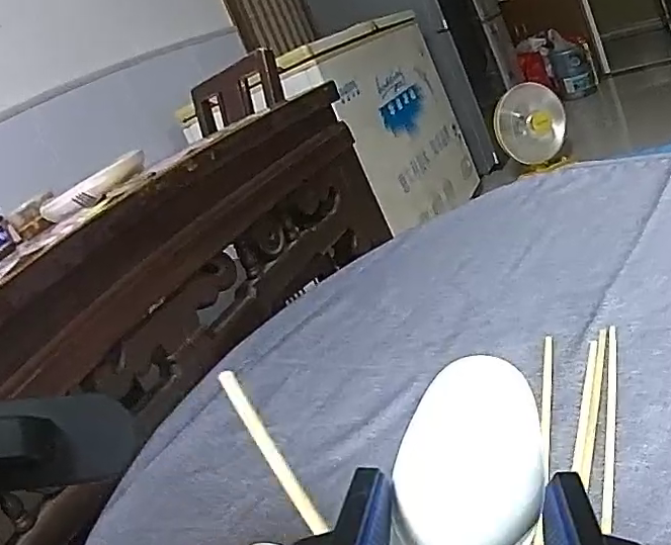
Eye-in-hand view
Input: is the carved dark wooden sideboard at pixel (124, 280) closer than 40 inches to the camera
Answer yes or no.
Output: Yes
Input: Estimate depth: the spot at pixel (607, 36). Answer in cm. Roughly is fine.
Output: 452
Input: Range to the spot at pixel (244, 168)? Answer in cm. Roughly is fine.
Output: 78
